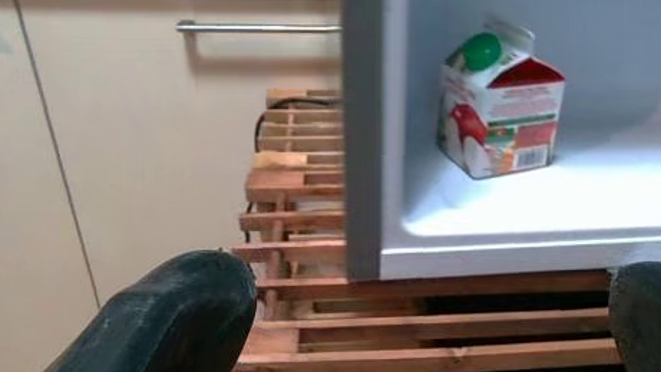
Query: From this photo, how wide is the carton in cm?
Result: ~8.9 cm
